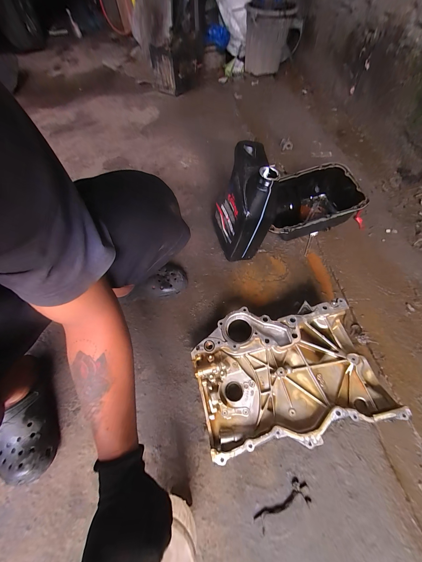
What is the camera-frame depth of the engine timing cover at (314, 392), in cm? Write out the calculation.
Opposite edges: (209, 447), (408, 408)
True size across the line of sight ~ 48.3 cm
Size in the image = sqrt((408 - 209)**2 + (447 - 408)**2) = 203 px
Focal length ~ 200 px
Distance = focal length * true size / size in the image = 200 * 48.3 / 203 = 47.6 cm
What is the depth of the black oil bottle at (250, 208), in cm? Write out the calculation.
Opposite edges: (264, 149), (226, 259)
True size across the line of sight ~ 33.8 cm
Size in the image = sqrt((264 - 226)**2 + (259 - 149)**2) = 116 px
Distance = focal length * true size / size in the image = 200 * 33.8 / 116 = 58.3 cm
